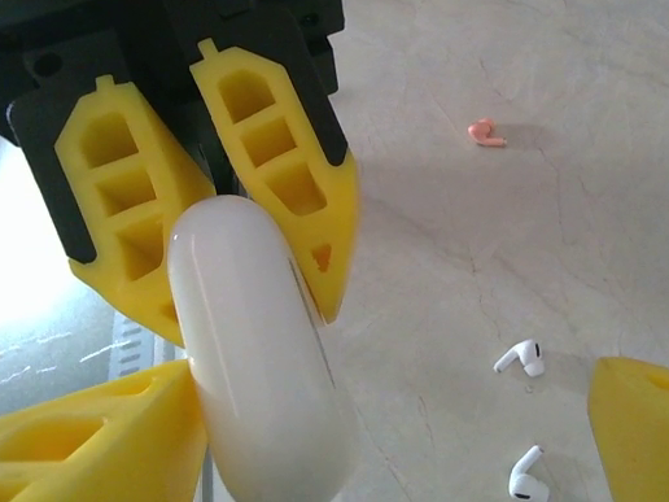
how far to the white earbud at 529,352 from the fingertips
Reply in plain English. The separation between the fingertips and the white earbud at 529,352 measures 25.3 cm.
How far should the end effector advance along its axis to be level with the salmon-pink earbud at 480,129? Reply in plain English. Looking down the gripper's axis, the fingertips are behind the salmon-pink earbud at 480,129 by 33.1 cm.
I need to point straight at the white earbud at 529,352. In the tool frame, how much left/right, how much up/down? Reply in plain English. To line the gripper up with the white earbud at 529,352 in its own frame, it should move 8.5 cm to the right and 15.9 cm down.
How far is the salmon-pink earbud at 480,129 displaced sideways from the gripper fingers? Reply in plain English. Measured left/right from the fingertips, the salmon-pink earbud at 480,129 sits 6.9 cm to the right.
